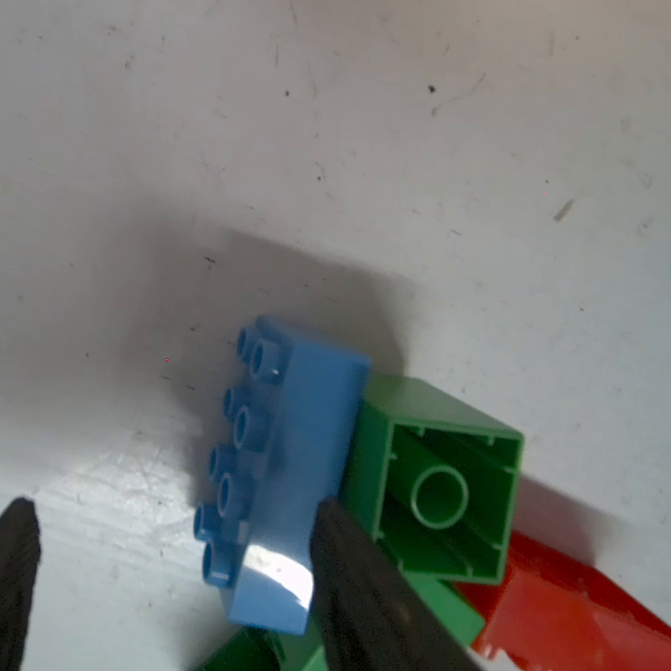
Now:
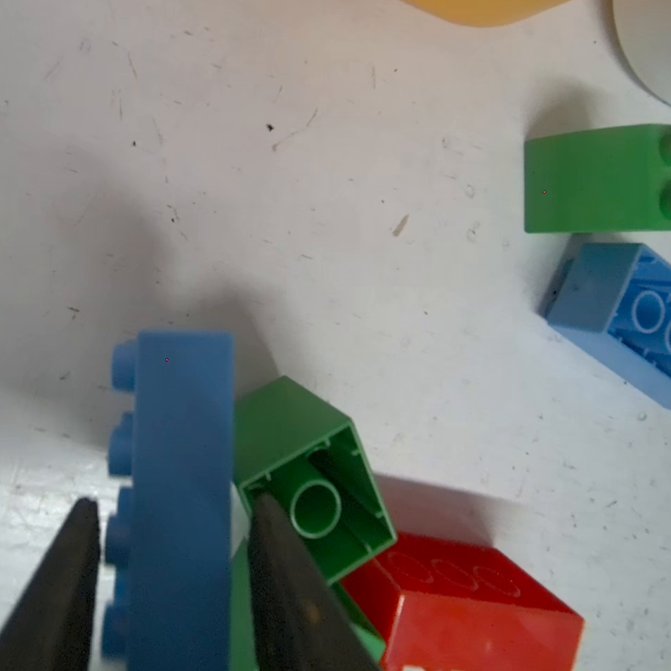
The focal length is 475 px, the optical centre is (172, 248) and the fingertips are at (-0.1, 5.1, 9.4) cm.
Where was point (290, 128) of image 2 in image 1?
[453, 91]
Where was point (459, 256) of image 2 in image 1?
[626, 251]
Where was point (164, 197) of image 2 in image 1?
[312, 153]
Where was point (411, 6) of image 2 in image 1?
out of view
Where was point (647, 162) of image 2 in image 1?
out of view
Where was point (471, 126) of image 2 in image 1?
[656, 108]
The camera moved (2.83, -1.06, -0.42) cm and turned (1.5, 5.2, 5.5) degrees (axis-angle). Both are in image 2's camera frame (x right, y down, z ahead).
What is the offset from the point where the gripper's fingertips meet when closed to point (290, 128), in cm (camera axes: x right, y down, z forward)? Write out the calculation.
In image 1: (453, 91)
Lens distortion: small
Without the rotation = (453, 91) rotated by (-1.5, -5.2, -5.5) degrees = (381, 89)
Disparity in x = 381 - 290 = 91 px
Pixels from centre = 381 - 172 = 209 px
Depth = (focal length * move right - pixels from centre * move ahead) / disparity = (475 * 2.83 - 209 * (-0.42)) / 91 = (1344.25 - (-87.78)) / 91 = 1432.03 / 91 = 15.7 cm
Right of the camera ≈ 3.9 cm
Down from the camera ≈ -3.7 cm
From the fingertips = (right, down, depth) - fingertips = (3.9, -3.7, 15.7) - (-0.1, 5.1, 9.4) = (4.0, -8.8, 6.3) cm
Would closing now pinch that exact spot? no
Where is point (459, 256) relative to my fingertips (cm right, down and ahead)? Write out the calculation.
In image 1: (626, 251)
Lens distortion: small
Without the rotation = (626, 251) rotated by (-1.5, -5.2, -5.5) degrees = (549, 224)
Disparity in x = 549 - 459 = 90 px
Pixels from centre = 549 - 172 = 377 px
Depth = (focal length * move right - pixels from centre * move ahead) / disparity = (475 * 2.83 - 377 * (-0.42)) / 90 = (1344.25 - (-158.34)) / 90 = 1502.59 / 90 = 16.7 cm
Right of the camera = (x - centre x) * depth / focal length = (459 - 172) * 16.7 / 475 = 10.1 cm
Down from the camera = (y - centre y) * depth / focal length = (256 - 248) * 16.7 / 475 = 0.3 cm
From the fingertips = (right, down, depth) - fingertips = (10.1, 0.3, 16.7) - (-0.1, 5.1, 9.4) = (10.2, -4.8, 7.3) cm
Would closing now pinch that exact spot? no
